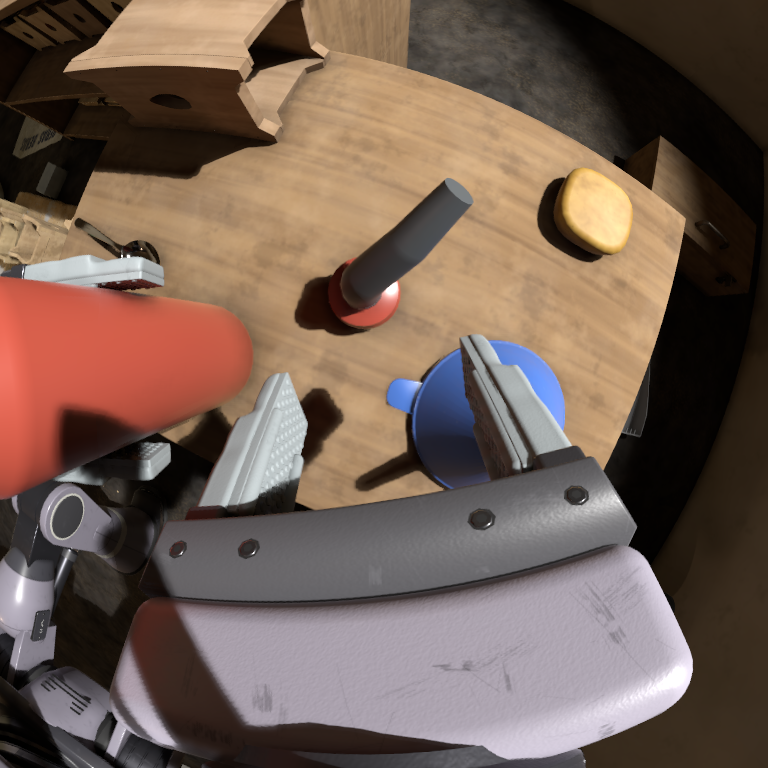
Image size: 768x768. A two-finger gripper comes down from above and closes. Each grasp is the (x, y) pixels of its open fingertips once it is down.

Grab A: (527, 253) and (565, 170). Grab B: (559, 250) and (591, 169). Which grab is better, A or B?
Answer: B

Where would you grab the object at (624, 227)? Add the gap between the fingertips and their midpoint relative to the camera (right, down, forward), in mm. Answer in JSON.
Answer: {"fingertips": [[542, 188], [629, 242]], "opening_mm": 84, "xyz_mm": [157, -129, 231]}

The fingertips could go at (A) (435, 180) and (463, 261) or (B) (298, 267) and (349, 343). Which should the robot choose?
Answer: A

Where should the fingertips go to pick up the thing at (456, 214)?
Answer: [[368, 206], [444, 290]]

